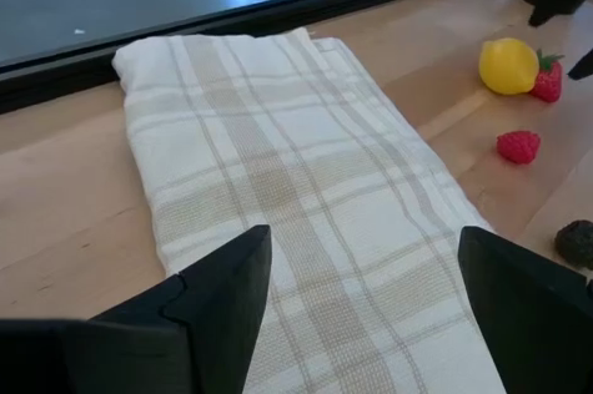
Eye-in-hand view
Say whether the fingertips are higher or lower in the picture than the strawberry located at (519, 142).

lower

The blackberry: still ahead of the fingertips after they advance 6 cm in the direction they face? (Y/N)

Y

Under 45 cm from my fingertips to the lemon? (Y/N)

Y

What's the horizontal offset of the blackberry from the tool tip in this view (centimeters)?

13.8 right

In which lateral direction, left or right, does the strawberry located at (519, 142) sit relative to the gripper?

right

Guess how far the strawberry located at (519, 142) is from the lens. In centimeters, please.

28.1

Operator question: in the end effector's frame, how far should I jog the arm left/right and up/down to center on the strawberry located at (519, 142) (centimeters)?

12.9 right / 2.1 down

